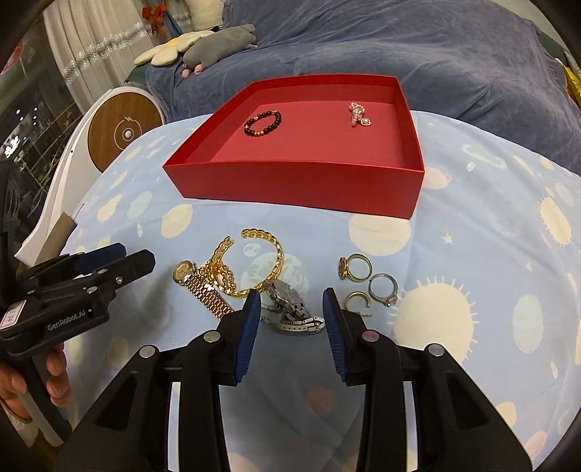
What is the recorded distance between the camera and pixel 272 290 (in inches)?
5.53

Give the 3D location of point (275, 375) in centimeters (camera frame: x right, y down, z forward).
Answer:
(-1.0, 8.7, 11.9)

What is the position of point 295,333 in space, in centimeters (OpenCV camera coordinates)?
(0.3, 6.2, 13.3)

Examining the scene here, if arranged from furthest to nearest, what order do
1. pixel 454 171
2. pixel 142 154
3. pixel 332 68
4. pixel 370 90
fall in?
pixel 332 68 → pixel 142 154 → pixel 370 90 → pixel 454 171

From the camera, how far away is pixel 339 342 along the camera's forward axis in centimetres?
7.9

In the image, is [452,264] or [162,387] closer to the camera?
[162,387]

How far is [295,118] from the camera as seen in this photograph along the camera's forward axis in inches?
11.49

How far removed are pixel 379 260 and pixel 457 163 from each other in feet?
0.50

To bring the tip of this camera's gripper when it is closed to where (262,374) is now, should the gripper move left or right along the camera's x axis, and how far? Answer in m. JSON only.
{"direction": "left", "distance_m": 0.019}

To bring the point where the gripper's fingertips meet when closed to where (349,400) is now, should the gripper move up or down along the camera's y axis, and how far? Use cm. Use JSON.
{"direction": "down", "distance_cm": 6.0}

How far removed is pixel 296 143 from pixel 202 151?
0.12 metres

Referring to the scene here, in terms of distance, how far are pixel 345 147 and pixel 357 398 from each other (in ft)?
0.77

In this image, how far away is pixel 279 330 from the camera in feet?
0.45

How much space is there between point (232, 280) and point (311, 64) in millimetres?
778

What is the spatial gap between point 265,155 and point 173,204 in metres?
0.12

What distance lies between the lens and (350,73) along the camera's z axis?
1.879 ft

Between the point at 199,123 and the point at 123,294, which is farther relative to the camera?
the point at 199,123

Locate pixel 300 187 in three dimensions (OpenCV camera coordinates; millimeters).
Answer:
(7, -37, 172)

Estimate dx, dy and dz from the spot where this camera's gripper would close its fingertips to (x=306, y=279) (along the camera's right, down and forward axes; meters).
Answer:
(0.010, -0.006, 0.025)

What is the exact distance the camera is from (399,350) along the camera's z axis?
0.07 m

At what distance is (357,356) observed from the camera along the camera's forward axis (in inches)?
2.72

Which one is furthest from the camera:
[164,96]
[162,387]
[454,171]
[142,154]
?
[164,96]

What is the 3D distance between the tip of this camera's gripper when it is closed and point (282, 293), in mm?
13

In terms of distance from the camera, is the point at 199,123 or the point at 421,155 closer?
the point at 421,155

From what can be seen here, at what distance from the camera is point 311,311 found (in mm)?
141

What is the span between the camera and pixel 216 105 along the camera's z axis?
84.3 cm

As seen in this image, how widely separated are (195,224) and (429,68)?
2.567 ft
